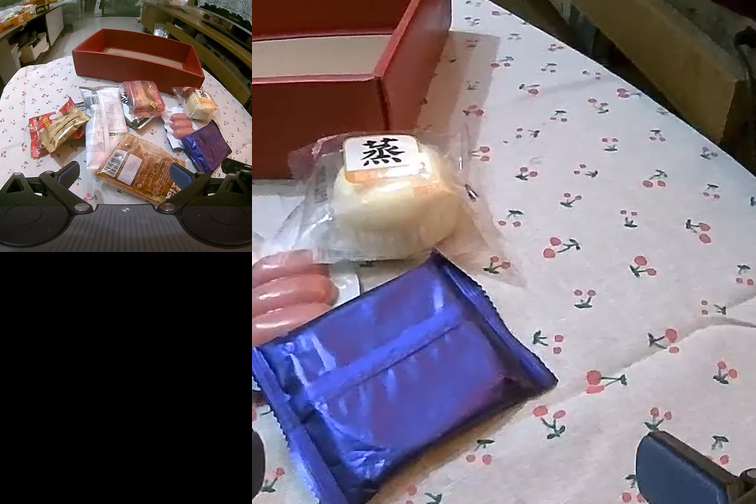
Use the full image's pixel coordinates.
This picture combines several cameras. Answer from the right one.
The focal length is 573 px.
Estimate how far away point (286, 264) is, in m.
0.255
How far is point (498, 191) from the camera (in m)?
0.299
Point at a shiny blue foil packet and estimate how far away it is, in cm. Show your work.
Position in the image: (394, 372)
Endpoints: (287, 440), (495, 308)
Apparent span = √((495 - 287)² + (440 - 308)²) = 246 px
True span ≈ 10.1 cm
Distance from the camera = focal length · true span / apparent span = 573 · 10.1 / 246 = 23.5 cm
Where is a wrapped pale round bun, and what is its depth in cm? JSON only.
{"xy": [390, 199], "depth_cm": 24.4}
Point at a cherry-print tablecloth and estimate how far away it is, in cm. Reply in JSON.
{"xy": [675, 246], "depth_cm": 27.0}
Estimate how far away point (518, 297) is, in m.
0.257
